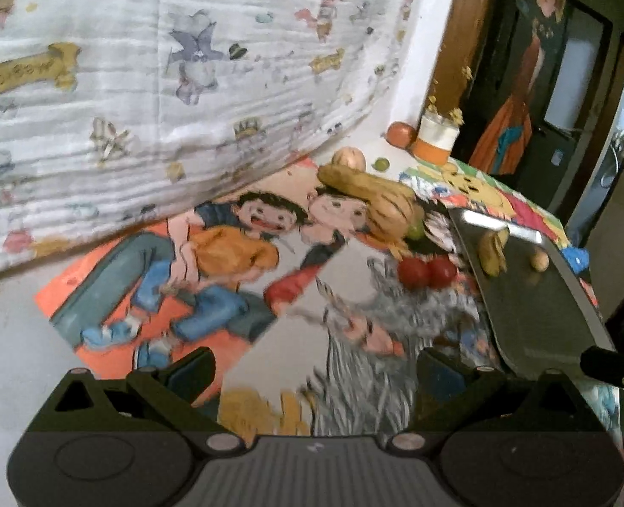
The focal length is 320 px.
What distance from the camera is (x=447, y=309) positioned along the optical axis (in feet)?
0.844

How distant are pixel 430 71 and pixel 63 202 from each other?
0.735 meters

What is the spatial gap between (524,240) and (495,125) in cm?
71.9

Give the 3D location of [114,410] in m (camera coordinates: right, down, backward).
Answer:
(-0.050, 0.038, -0.061)

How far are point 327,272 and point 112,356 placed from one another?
0.569 ft

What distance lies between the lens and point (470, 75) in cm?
42.5

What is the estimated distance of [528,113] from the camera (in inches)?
40.43

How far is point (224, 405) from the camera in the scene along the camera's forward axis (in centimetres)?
14.6

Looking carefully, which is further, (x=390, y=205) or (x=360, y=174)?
(x=360, y=174)

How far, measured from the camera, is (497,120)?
0.887 metres

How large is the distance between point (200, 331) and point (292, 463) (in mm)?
153

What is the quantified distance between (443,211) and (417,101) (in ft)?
1.245

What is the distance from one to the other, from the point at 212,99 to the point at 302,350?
198 mm

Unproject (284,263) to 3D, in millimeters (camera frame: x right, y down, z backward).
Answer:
(-23, 9, -261)

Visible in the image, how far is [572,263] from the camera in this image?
1.274 ft

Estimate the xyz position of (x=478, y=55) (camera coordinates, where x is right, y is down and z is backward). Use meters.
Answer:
(0.469, -0.576, -0.679)

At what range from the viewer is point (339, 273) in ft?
0.857

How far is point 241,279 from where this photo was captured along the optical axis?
9.27 inches

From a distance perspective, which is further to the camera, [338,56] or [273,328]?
[338,56]

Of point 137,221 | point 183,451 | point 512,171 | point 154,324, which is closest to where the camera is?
point 183,451

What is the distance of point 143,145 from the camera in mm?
190

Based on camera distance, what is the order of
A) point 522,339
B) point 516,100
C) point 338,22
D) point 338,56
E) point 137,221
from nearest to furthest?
point 137,221
point 522,339
point 338,22
point 338,56
point 516,100
